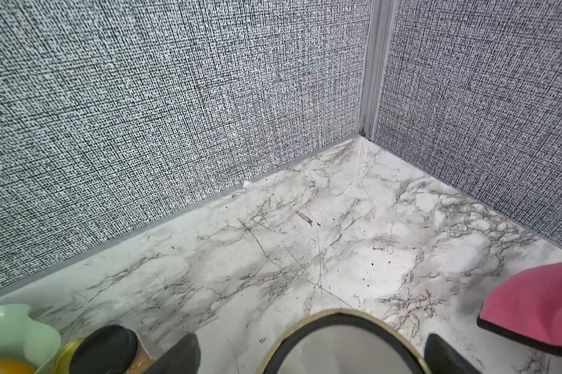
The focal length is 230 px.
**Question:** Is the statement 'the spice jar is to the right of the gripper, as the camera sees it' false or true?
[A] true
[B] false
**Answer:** [B] false

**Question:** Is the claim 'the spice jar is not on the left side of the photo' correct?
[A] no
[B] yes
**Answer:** [A] no

